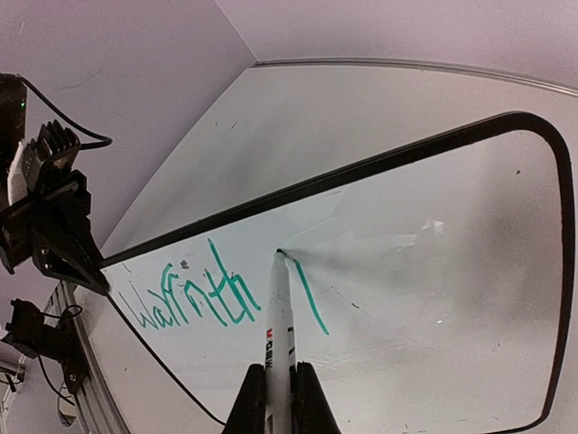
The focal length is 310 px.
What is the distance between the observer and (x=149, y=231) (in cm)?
56.3

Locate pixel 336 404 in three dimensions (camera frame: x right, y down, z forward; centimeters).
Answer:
(3.7, 12.5, 18.1)

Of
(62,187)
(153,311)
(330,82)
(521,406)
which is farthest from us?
(330,82)

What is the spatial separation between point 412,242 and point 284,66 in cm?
64.3

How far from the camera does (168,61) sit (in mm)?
629

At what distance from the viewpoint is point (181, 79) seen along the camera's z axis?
66.9cm

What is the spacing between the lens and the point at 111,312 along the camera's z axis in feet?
1.619

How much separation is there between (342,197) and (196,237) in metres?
0.078

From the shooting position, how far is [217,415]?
0.259m

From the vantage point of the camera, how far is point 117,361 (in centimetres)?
42.0

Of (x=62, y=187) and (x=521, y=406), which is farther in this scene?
(x=62, y=187)

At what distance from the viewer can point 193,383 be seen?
0.239m

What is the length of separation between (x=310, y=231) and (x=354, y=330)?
0.058 metres

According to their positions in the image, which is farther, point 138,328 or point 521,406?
point 138,328

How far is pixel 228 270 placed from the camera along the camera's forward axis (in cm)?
15.6

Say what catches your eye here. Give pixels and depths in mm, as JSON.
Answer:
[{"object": "written letters", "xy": [181, 303], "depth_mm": 185}, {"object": "white marker", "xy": [279, 316], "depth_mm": 104}, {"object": "fresh green stroke", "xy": [310, 297], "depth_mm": 144}, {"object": "whiteboard", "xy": [433, 270], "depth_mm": 114}]

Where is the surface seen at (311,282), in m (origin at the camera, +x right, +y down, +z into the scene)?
(0.013, 0.030, 0.139)

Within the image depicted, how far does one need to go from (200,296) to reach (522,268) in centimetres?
16.5
